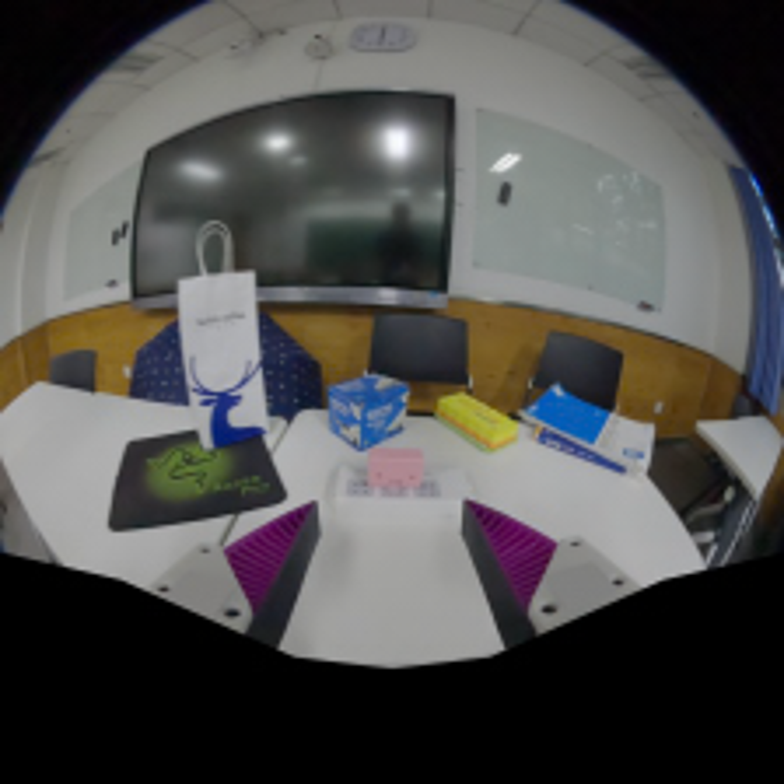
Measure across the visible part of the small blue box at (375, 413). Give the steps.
True size: about 12.9 cm
Opposite edges: (330, 413), (404, 413)
Apparent size = 404 - 330 = 74 px
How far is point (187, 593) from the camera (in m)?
0.062
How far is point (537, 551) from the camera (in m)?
0.098
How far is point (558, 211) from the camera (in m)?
1.261
